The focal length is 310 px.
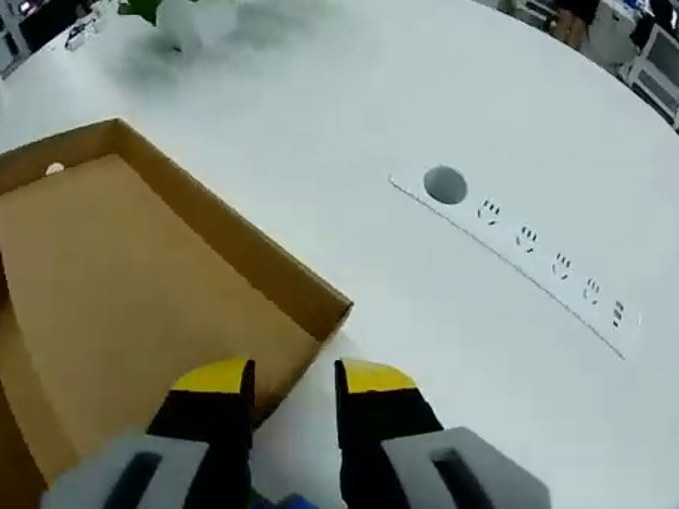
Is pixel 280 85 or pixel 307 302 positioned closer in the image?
pixel 307 302

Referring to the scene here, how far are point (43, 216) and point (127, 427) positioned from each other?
0.188 m

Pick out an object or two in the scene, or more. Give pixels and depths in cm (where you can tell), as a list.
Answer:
- built-in socket strip (544, 273): 22.1 cm
- large white table (591, 170)

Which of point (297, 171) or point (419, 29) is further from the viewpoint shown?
point (419, 29)

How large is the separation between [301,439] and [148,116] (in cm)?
39.0

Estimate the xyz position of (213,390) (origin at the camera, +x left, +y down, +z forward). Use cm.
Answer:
(3.6, 4.2, 8.3)

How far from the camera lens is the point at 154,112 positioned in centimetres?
31.8

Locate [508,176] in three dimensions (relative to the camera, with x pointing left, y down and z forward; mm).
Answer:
(-165, -70, 264)

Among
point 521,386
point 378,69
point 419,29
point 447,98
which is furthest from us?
point 419,29

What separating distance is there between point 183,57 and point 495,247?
0.504 m

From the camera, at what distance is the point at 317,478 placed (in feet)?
0.530

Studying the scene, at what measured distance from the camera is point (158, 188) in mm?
234

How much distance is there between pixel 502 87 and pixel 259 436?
45.6 cm

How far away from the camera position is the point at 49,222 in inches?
6.60

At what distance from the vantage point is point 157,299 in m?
0.171

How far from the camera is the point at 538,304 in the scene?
0.689 ft

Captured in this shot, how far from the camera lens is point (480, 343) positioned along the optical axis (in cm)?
20.0

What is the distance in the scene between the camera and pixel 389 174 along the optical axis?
0.264m
